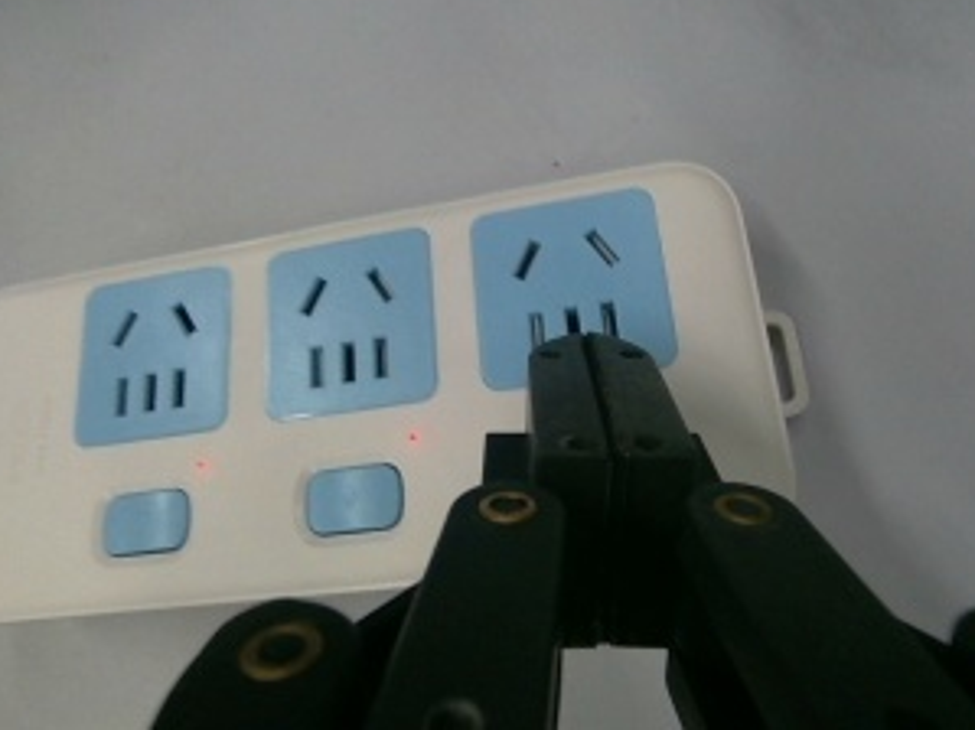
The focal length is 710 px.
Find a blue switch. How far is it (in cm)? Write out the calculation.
Location: (148, 513)
Edge pixels: (146, 493), (146, 552)
Apparent size = 552 - 493 = 59 px
Actual size ≈ 1.1 cm
Depth = focal length * actual size / apparent size = 710 * 1.1 / 59 = 13.2 cm
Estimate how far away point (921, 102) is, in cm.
15.2
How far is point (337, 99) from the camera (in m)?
0.19
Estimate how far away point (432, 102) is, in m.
0.18
